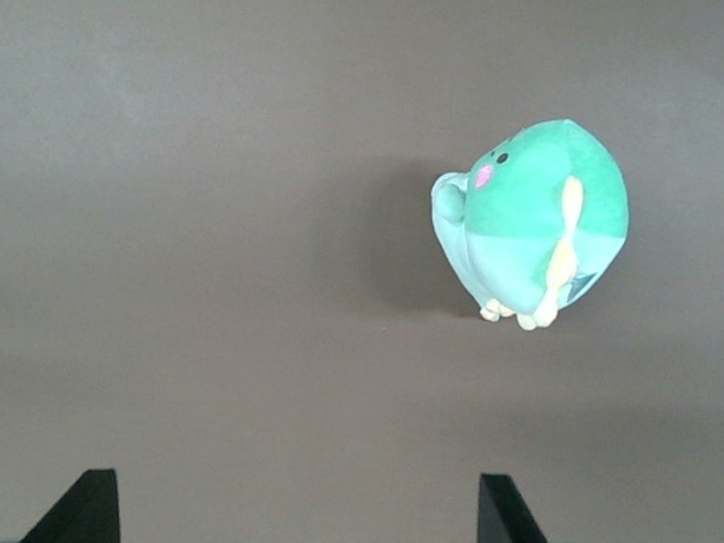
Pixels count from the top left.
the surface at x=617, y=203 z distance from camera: 38.3 centimetres
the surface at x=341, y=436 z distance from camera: 57.9 centimetres
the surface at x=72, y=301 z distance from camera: 56.1 centimetres
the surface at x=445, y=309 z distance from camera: 56.4 centimetres
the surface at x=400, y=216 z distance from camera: 55.2 centimetres
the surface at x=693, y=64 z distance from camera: 53.5 centimetres
